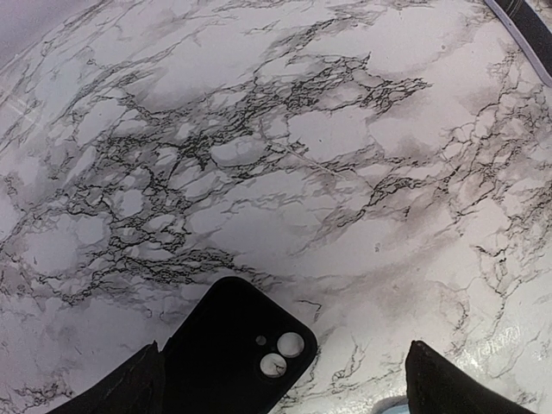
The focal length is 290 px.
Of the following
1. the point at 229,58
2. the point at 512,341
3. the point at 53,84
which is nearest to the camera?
the point at 512,341

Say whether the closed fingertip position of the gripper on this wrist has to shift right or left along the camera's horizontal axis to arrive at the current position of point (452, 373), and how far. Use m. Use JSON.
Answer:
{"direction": "right", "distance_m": 0.048}

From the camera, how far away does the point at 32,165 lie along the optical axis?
0.728 feet

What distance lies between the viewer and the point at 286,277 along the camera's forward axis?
0.179m

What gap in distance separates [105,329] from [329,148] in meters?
0.211

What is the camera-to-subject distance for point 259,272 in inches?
7.11

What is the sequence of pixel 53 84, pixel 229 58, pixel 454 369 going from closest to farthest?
pixel 454 369 < pixel 229 58 < pixel 53 84

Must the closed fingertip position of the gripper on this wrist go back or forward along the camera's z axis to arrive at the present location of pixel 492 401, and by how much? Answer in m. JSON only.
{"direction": "back", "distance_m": 0.044}

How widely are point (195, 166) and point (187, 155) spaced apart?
12mm

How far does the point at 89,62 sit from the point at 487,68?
412 millimetres

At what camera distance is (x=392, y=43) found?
21.5 centimetres

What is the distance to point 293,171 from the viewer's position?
7.64 inches

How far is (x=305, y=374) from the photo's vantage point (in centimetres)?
16.3

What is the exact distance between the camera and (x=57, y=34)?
10.83 inches

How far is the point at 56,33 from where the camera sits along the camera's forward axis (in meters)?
0.277

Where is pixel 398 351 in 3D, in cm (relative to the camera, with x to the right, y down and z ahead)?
(7.4, 8.8, 16.1)

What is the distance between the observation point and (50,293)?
189mm

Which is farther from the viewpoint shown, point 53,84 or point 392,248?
point 53,84

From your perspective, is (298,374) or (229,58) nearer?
(298,374)

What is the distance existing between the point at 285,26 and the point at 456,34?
0.560ft

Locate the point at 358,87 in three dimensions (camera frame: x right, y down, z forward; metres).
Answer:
(0.059, -0.097, 0.206)

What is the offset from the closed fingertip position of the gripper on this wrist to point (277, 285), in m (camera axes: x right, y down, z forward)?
(-0.004, -0.008, 0.085)

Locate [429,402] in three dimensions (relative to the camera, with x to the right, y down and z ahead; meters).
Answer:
(0.050, 0.063, 0.075)

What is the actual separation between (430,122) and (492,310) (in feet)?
0.480

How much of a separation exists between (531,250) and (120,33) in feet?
1.472

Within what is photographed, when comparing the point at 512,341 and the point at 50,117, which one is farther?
the point at 50,117

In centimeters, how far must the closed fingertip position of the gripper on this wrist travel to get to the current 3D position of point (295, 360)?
8.0
